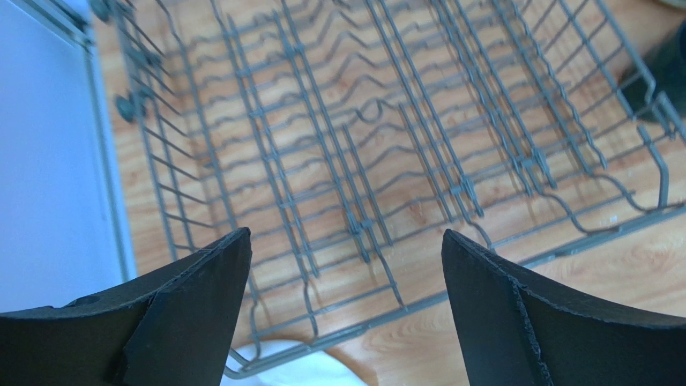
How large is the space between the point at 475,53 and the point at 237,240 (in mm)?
395

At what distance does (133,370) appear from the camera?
6.7 cm

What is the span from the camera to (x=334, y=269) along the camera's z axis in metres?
0.38

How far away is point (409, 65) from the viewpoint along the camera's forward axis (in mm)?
420

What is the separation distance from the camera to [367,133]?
1.335 feet

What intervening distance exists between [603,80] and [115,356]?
507 millimetres

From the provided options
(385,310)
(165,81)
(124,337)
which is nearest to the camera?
(124,337)

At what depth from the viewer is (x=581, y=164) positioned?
0.38 m

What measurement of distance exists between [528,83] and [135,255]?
1.634 ft

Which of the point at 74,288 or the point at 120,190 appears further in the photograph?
the point at 120,190

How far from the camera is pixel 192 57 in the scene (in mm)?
439

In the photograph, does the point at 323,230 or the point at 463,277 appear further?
the point at 323,230

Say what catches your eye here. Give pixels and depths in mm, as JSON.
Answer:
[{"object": "dish rack", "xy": [362, 145], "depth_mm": 403}]

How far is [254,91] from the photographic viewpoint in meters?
0.42

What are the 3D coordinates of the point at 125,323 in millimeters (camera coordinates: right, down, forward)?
(-41, 24, 64)

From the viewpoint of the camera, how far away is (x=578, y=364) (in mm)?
63

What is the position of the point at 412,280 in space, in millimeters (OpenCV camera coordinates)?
(69, 90, 373)

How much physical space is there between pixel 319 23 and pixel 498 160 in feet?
0.91
